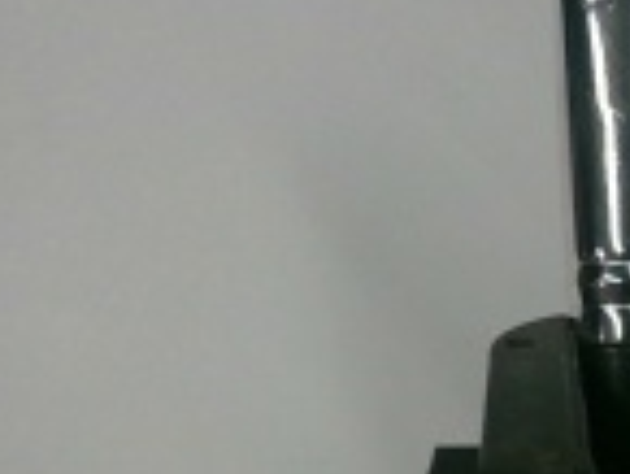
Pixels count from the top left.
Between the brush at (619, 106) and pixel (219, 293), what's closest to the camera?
the brush at (619, 106)
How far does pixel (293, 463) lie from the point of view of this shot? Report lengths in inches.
about 6.7 inches
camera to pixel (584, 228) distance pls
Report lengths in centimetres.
about 9.8 centimetres
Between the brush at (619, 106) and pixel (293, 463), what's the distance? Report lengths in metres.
about 0.098 metres
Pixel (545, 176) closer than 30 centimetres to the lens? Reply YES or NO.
YES
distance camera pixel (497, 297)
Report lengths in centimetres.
about 17.4 centimetres
